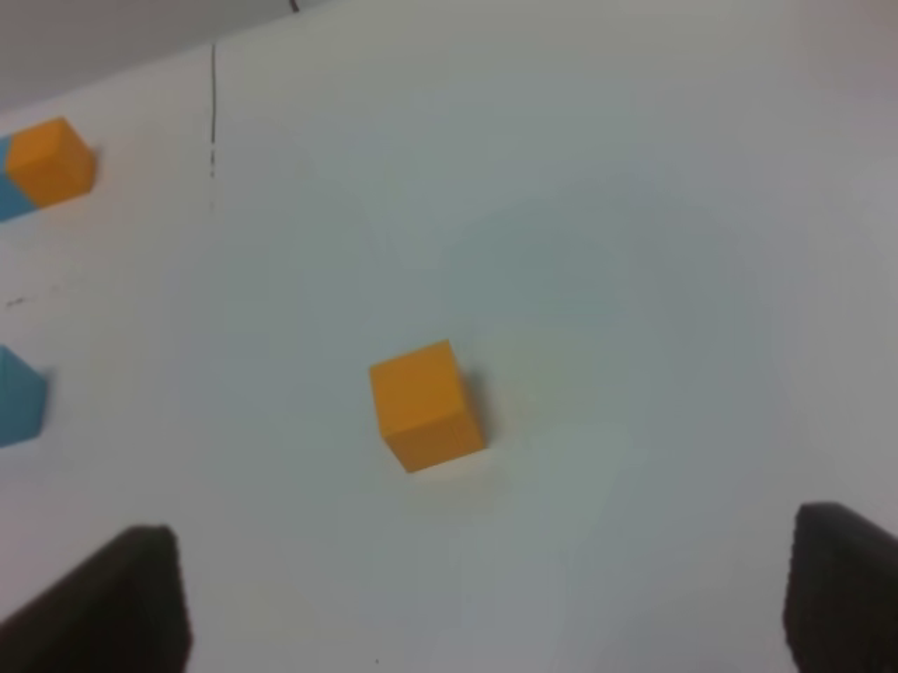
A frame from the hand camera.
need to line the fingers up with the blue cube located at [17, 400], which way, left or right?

Left

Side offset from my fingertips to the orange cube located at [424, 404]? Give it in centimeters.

Left: 0.7 cm

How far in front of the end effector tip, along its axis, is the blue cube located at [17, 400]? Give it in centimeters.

~32.6 cm

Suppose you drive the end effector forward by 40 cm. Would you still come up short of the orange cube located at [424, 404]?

Nope

